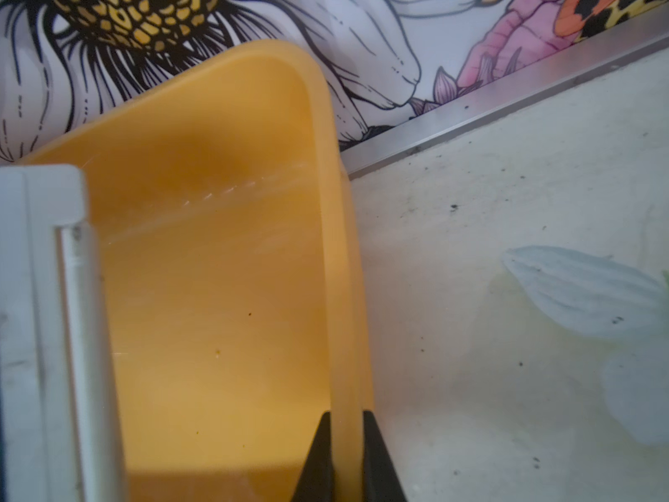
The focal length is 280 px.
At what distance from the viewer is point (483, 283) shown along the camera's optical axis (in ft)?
0.457

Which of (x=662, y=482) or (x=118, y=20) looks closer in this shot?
(x=662, y=482)

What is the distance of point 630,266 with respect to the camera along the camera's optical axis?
116mm

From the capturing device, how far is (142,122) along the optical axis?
157mm

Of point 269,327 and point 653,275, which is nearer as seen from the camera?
point 653,275

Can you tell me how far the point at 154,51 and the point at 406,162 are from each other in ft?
0.487

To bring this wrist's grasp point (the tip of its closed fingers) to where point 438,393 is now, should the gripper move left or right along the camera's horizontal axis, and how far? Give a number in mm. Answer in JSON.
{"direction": "right", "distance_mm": 45}

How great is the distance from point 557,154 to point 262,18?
0.166 m

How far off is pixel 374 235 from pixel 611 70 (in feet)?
0.505

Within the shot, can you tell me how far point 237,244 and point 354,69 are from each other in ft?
0.415

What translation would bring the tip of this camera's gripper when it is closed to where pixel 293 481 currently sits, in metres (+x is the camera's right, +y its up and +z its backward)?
(-0.026, -0.053, -0.045)

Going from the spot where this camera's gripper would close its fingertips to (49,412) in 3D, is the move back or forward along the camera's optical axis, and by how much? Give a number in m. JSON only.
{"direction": "back", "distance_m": 0.018}

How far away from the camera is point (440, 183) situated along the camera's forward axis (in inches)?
6.58

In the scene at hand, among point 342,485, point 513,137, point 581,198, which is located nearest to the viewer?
point 342,485

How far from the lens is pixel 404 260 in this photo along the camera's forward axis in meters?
0.160

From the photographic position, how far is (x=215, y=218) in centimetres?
20.1

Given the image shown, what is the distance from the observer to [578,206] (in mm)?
132

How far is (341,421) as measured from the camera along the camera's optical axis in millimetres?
70

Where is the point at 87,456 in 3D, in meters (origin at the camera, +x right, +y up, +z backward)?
(-0.064, -0.050, -0.074)

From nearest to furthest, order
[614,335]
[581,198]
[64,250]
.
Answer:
[64,250]
[614,335]
[581,198]

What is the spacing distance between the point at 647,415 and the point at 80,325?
0.648ft

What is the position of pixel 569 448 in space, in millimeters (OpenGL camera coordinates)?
(96, -75, -106)

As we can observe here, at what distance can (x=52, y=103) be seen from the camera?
173mm

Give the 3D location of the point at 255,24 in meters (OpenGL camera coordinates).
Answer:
(-0.039, 0.107, -0.150)

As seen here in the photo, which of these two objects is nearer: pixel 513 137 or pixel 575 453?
pixel 575 453

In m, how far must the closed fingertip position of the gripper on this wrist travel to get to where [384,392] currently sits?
0.053

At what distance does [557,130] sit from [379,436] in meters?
0.169
